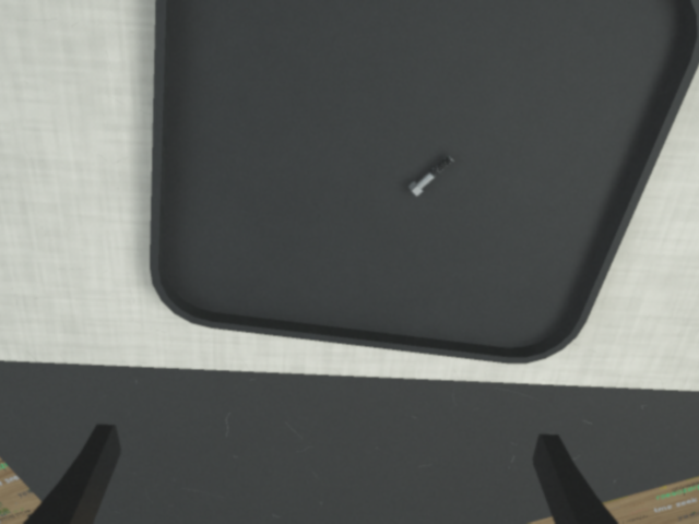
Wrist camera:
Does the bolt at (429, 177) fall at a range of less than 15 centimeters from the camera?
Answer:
no
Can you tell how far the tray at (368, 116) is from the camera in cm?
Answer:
34.7
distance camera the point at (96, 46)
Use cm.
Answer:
32.2
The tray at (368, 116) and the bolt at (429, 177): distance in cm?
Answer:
5.2
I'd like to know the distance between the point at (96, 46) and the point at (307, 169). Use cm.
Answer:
13.6
